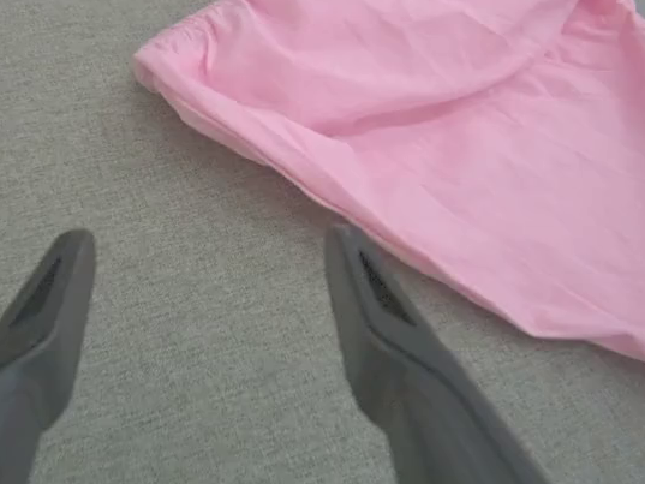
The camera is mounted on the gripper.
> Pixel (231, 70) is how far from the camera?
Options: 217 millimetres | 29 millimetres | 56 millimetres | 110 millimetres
217 millimetres
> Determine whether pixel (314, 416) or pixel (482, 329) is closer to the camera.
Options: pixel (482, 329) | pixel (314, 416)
pixel (314, 416)
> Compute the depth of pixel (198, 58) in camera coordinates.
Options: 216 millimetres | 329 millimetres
216 millimetres
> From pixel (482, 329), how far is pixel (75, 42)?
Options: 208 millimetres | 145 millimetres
208 millimetres
